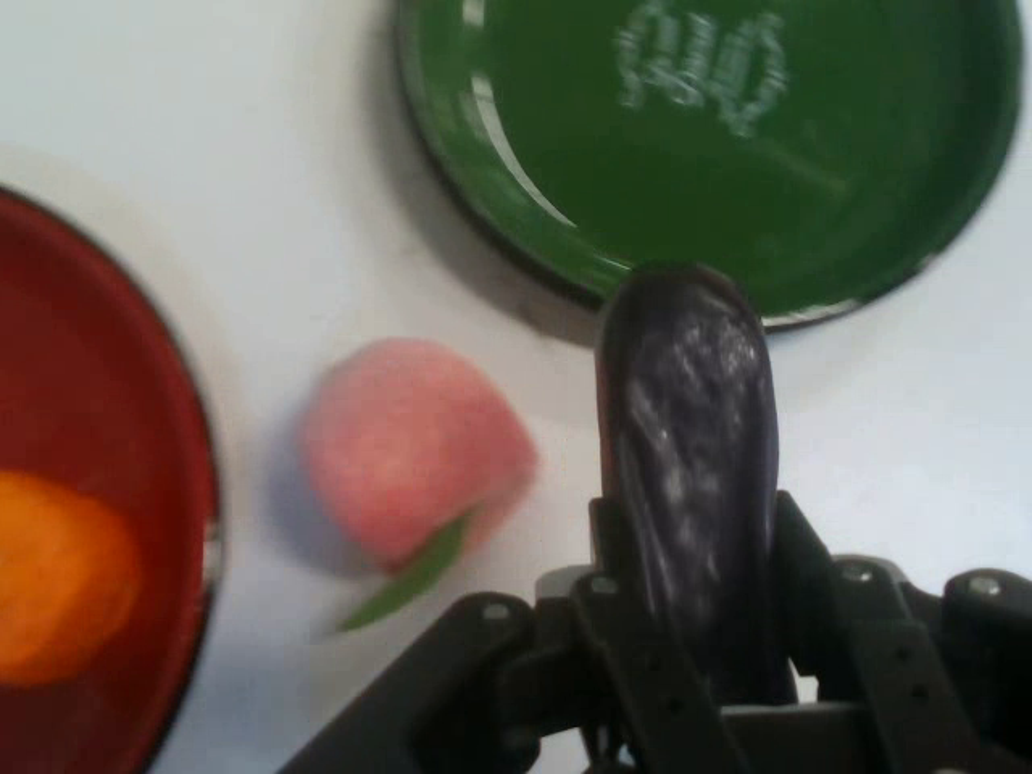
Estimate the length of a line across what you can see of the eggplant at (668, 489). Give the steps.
Actual size: about 3.0 cm
Edges: (603, 494), (776, 483)
Size in the image = sqrt((776 - 603)^2 + (494 - 483)^2) = 173 px
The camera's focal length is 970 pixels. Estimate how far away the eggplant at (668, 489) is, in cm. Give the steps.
Distance from the camera = focal length * actual size / size in the image = 970 * 3.0 / 173 = 16.8 cm
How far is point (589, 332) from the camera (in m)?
0.34
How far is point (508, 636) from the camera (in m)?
0.13
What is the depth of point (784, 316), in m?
0.32
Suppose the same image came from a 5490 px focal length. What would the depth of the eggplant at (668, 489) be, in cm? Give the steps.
Distance from the camera = focal length * actual size / size in the image = 5490 * 3.0 / 173 = 95.2 cm
